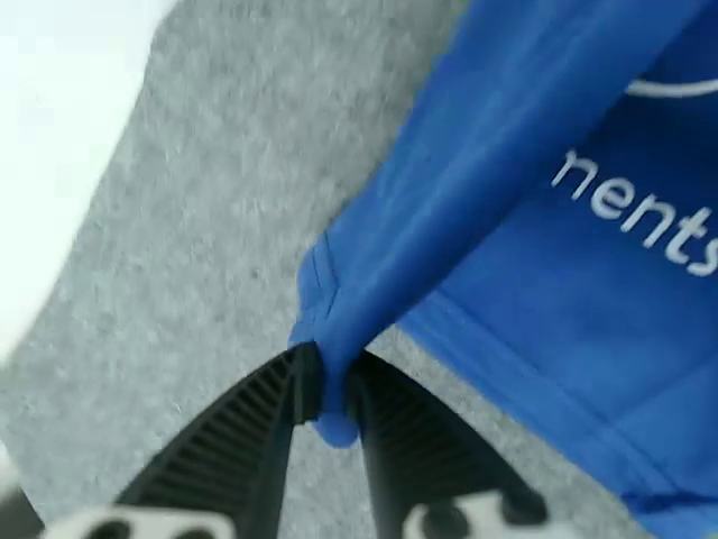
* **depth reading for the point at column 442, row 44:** 200mm
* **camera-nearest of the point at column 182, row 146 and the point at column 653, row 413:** the point at column 653, row 413
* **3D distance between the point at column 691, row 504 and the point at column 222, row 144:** 247mm
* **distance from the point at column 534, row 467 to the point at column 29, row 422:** 381mm
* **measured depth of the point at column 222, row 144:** 262mm
